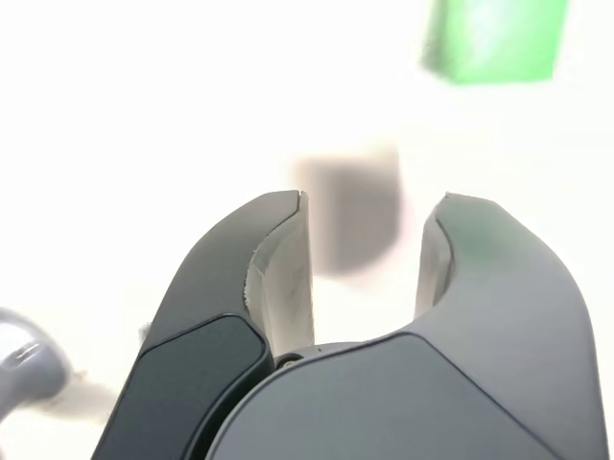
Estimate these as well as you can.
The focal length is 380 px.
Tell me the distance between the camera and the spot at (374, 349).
6.2 centimetres

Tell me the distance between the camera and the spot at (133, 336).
29.0 centimetres

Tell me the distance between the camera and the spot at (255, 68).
18.1 centimetres

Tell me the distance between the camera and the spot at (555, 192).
19.5 centimetres

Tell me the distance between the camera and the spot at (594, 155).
18.3 centimetres

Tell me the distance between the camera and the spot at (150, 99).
19.5 centimetres

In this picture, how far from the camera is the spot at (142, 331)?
28.6 centimetres

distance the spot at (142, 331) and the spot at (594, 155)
30.8 centimetres

